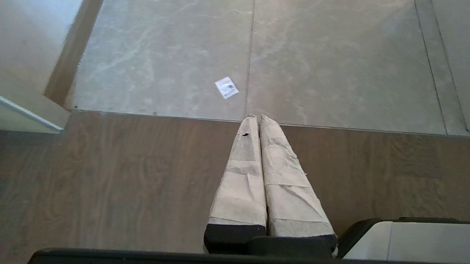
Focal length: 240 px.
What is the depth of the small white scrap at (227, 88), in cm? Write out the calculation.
True size ≈ 7.2 cm
Edge pixels: (221, 78), (231, 96)
Size in pixels = sqrt((231 - 221)^2 + (96 - 78)^2) = 21 px
Depth = focal length * true size / size in pixels = 240 * 7.2 / 21 = 82.3 cm
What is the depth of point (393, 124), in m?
0.724
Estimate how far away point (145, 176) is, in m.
0.686
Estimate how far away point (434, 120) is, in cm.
72.5
